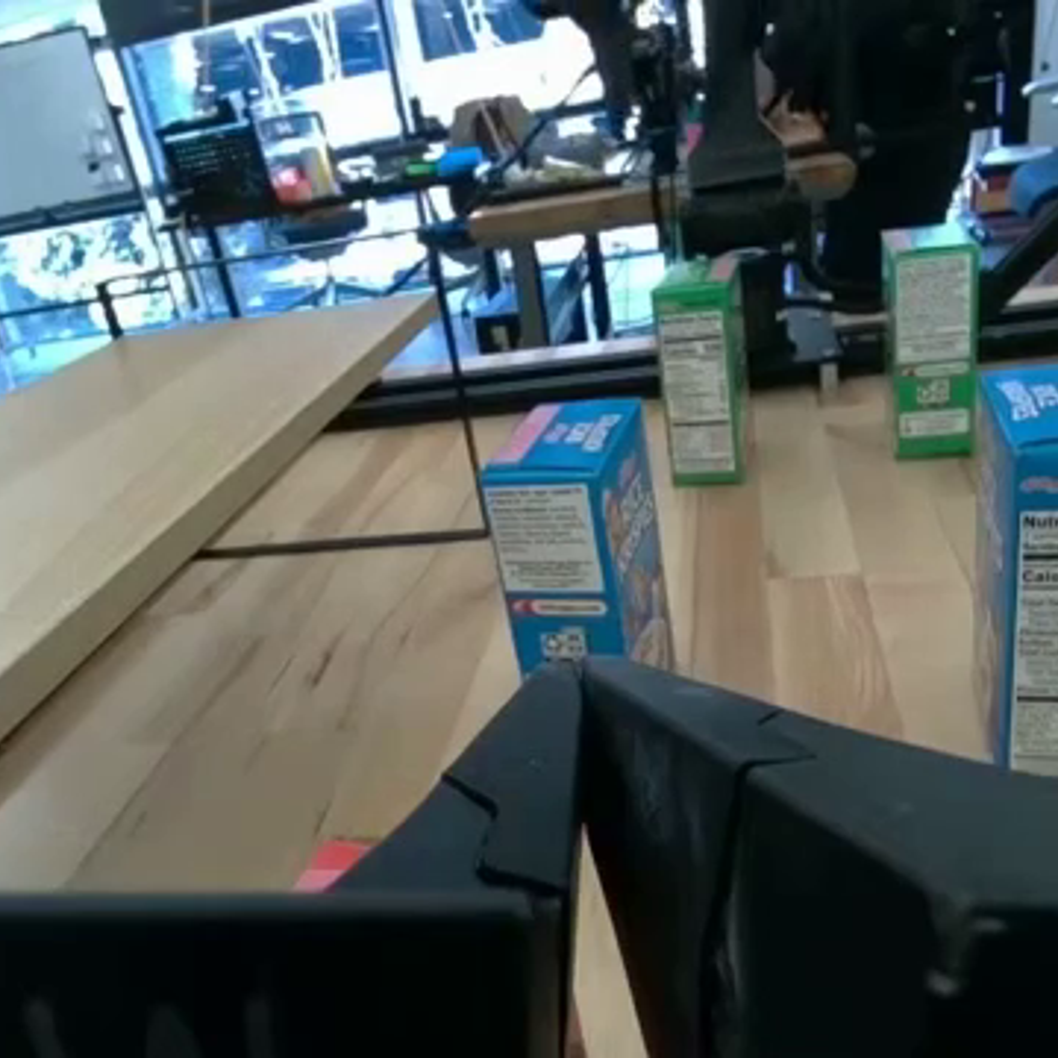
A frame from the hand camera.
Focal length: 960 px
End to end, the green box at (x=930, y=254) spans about 12.7 cm.
